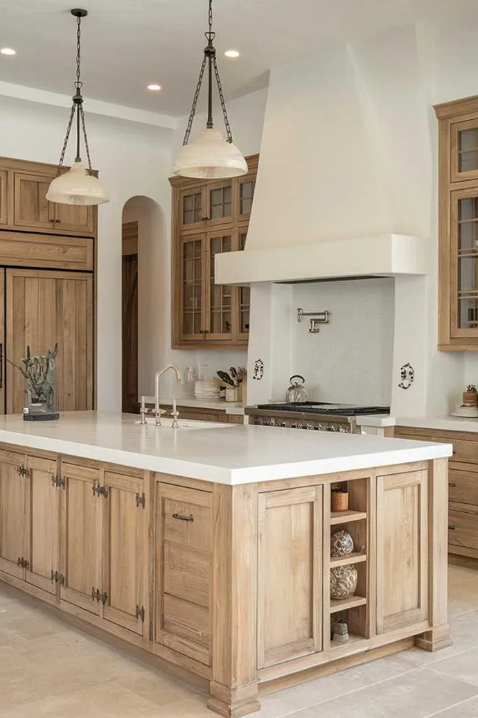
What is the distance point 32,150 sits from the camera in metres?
7.35

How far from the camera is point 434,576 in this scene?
3816mm

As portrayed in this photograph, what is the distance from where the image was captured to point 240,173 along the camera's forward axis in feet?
14.4

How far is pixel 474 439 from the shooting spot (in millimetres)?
5230

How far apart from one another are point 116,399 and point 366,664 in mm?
4766

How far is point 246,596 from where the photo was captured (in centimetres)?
314

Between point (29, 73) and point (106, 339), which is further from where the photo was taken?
point (106, 339)

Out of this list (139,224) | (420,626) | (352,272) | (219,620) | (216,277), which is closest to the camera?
(219,620)

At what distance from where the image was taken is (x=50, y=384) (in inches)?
203

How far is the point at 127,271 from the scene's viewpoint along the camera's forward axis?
10.0 m

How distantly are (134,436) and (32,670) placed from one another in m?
1.14

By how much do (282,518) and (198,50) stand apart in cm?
383

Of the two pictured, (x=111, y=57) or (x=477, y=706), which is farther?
(x=111, y=57)

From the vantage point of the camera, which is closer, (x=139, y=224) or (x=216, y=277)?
(x=216, y=277)

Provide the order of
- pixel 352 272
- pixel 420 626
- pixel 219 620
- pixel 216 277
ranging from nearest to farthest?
1. pixel 219 620
2. pixel 420 626
3. pixel 352 272
4. pixel 216 277

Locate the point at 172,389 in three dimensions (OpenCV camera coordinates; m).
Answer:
(-0.62, 0.29, 8.32)

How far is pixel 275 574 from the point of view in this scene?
10.7ft

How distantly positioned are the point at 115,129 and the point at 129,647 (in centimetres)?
522

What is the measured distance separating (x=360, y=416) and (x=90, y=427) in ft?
6.28

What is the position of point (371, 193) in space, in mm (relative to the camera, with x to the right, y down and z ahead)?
(874, -1093, 5809)

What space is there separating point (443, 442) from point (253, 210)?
7.83ft

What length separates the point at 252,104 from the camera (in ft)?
23.7

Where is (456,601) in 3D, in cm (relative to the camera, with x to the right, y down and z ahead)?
(113, 126, 460)
